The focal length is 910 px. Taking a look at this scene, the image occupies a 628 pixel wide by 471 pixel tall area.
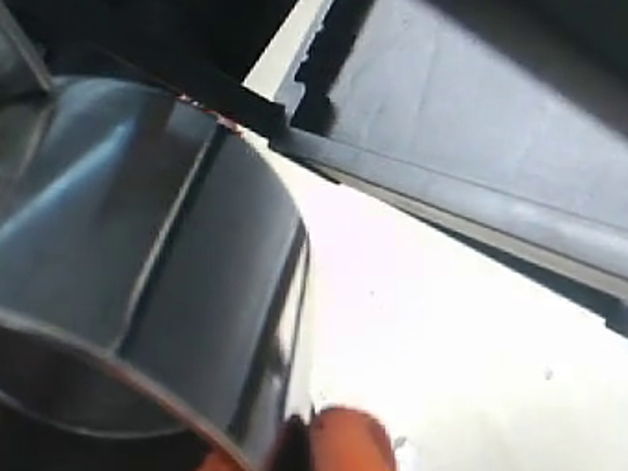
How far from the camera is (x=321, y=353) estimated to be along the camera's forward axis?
0.58 m

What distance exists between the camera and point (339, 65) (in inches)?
11.02

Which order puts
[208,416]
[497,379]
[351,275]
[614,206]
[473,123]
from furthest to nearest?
[351,275], [497,379], [473,123], [614,206], [208,416]

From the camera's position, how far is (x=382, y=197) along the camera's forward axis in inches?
9.35

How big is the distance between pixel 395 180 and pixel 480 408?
0.822 feet

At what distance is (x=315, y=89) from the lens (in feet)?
0.93

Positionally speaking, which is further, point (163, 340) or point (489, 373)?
point (489, 373)

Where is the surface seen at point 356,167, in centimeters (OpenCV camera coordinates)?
(1.1, -1.7, 23.4)

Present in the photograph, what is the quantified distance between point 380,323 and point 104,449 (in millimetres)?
386

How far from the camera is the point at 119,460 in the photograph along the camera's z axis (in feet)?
0.53

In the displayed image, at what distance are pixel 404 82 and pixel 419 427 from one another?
0.27 m

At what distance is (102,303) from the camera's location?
0.09 metres

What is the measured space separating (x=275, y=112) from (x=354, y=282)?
0.31 m

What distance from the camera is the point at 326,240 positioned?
2.092 ft

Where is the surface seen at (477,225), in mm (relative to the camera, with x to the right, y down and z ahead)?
(33, -2, 184)

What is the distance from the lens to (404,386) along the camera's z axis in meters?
0.50

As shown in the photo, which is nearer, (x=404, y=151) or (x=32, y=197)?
(x=32, y=197)

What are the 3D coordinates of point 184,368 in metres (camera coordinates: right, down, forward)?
(-0.013, 0.013, 0.092)

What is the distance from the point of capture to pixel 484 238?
19.4 centimetres

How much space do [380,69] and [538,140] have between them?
0.08 m

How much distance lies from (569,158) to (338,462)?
3.76 inches

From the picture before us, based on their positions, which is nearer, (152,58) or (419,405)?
(152,58)

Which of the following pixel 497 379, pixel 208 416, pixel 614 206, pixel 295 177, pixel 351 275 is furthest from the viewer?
pixel 295 177
